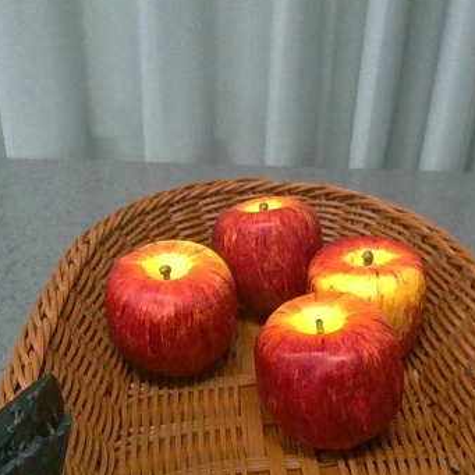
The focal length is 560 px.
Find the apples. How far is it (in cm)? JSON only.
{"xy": [328, 369], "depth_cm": 23.9}
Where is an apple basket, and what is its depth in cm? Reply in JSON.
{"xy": [71, 286], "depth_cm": 29.6}
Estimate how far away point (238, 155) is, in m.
0.682
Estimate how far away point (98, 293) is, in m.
0.319
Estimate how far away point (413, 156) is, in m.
0.665
